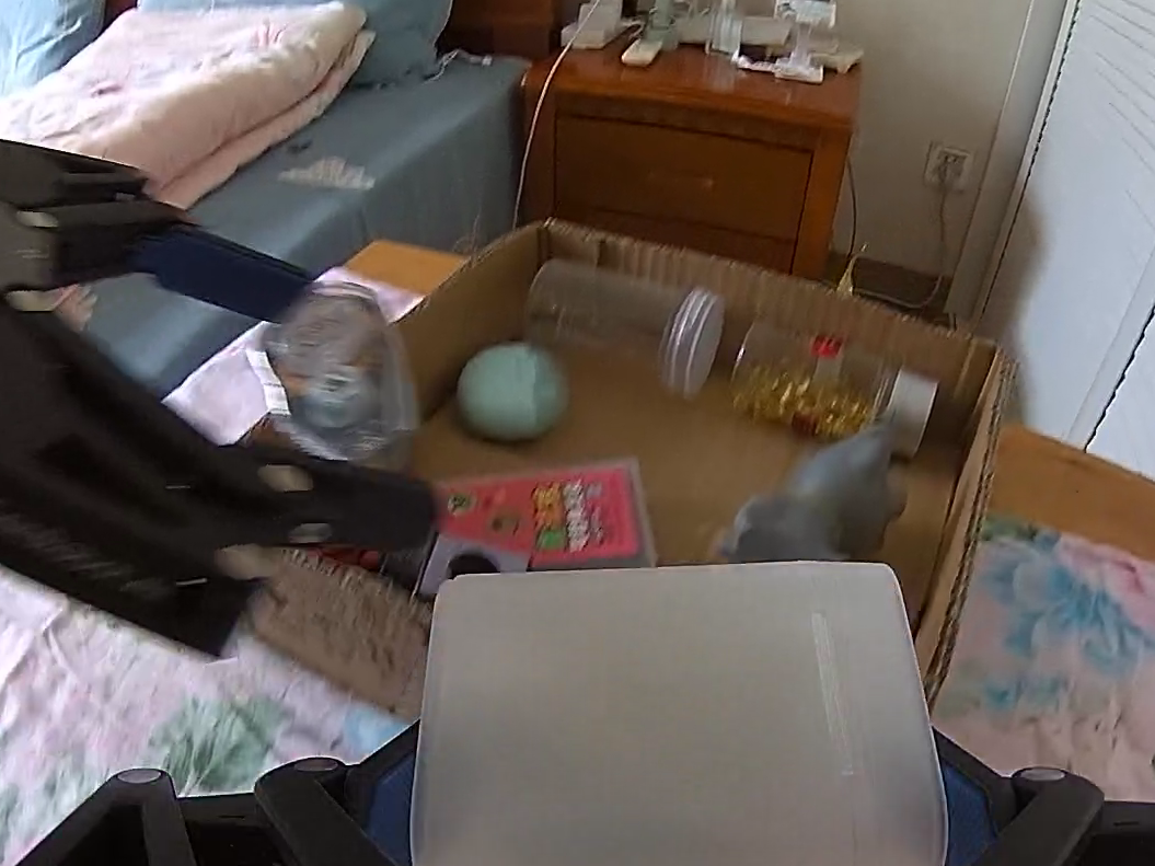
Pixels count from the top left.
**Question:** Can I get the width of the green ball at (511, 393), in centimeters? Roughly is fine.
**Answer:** Approximately 5 cm.

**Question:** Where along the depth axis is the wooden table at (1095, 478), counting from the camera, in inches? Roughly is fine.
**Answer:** Approximately 16 in.

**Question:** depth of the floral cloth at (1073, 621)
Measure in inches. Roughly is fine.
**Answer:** Approximately 13 in.

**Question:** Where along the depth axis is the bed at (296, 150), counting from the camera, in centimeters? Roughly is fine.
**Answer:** Approximately 85 cm.

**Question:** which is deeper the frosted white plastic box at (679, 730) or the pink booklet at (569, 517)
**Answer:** The pink booklet.

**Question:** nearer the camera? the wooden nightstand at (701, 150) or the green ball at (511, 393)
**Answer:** The green ball.

